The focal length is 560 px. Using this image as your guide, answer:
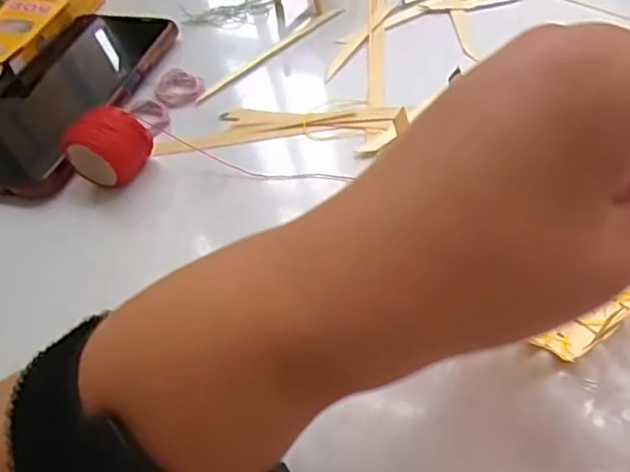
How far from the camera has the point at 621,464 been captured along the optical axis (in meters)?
0.19

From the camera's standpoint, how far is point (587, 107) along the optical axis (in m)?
0.11

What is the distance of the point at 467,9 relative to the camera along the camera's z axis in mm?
410

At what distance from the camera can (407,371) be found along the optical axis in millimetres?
136

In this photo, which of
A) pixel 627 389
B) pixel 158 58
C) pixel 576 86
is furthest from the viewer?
pixel 158 58

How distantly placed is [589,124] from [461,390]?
14.1 centimetres

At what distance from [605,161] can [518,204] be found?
0.02 metres

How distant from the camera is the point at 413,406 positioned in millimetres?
220

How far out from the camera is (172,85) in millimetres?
396

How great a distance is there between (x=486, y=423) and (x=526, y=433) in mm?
16

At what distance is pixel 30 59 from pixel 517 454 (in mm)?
386

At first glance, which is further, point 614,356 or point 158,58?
point 158,58

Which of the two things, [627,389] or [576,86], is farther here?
[627,389]

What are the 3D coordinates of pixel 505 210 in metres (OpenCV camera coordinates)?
(0.040, -0.005, 0.113)

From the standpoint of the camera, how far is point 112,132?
322 millimetres

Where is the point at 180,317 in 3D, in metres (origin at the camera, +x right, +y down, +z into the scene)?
(-0.030, 0.020, 0.140)

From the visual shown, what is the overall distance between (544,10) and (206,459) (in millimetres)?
383

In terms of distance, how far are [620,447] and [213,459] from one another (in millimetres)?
156

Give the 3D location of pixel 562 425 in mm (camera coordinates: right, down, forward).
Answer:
(99, 76, 202)

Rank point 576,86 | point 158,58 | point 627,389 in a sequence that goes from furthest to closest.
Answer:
point 158,58 > point 627,389 > point 576,86

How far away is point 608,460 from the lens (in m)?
0.19

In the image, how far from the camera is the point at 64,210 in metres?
0.34
